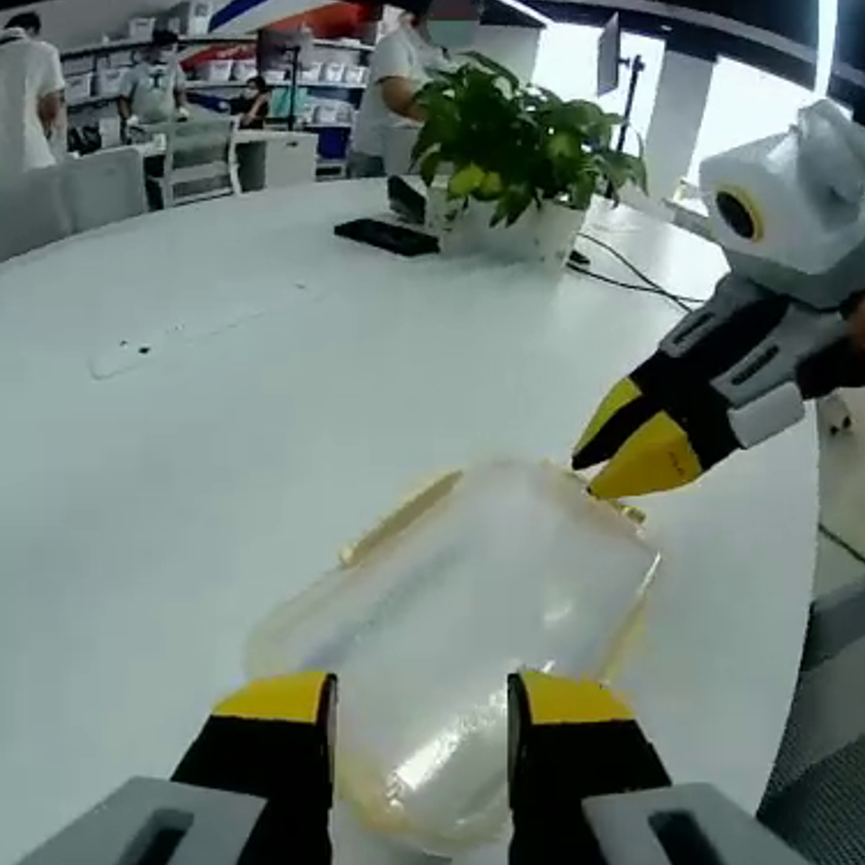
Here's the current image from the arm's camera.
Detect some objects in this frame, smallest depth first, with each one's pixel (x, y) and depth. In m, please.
green potted plant: [522, 164]; 0.622 m
black phone: [407, 243]; 0.705 m
gray mesh chair: [104, 187]; 0.744 m
black phone: [404, 199]; 0.815 m
computer monitor: [605, 81]; 1.633 m
gray mesh chair: [199, 160]; 2.350 m
computer monitor: [275, 49]; 2.968 m

